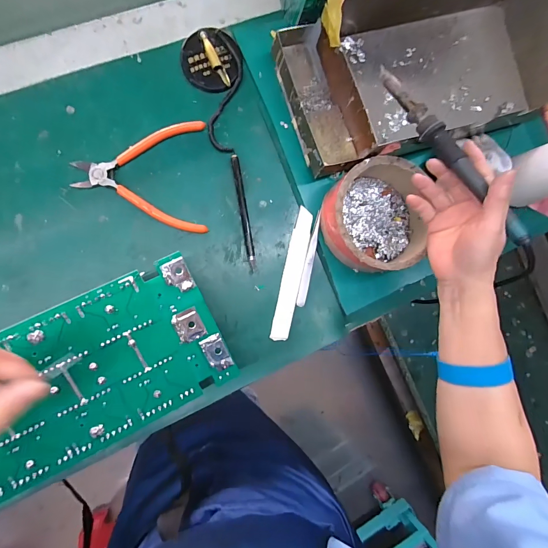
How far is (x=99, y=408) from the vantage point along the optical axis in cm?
30.5

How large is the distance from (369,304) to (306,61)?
0.989 ft

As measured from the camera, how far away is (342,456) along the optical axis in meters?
1.18

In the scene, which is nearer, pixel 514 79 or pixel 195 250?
pixel 195 250

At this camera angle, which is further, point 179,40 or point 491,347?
point 179,40

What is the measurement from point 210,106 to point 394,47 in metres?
0.24

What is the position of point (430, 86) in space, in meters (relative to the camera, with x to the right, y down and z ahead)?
(0.199, -0.238, 0.417)

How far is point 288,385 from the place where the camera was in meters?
1.21

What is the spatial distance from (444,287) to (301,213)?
172mm

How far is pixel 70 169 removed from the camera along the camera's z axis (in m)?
0.35

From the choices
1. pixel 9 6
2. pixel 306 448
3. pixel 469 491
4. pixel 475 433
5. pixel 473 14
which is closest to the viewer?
pixel 469 491

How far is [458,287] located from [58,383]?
37.2 centimetres

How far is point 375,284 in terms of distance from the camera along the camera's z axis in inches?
16.06

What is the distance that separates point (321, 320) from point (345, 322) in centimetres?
3.0

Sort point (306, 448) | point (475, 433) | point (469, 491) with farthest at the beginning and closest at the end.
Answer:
point (306, 448) → point (475, 433) → point (469, 491)

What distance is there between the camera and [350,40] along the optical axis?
1.300 ft

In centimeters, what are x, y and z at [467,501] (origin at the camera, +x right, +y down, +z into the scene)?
(15.6, 18.4, 27.0)

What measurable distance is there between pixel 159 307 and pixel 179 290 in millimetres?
24

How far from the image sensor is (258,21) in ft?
1.28

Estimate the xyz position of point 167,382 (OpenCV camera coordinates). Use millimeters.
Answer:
(-104, 106, 320)

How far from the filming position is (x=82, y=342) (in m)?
0.29

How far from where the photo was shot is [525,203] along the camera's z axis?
16.62 inches
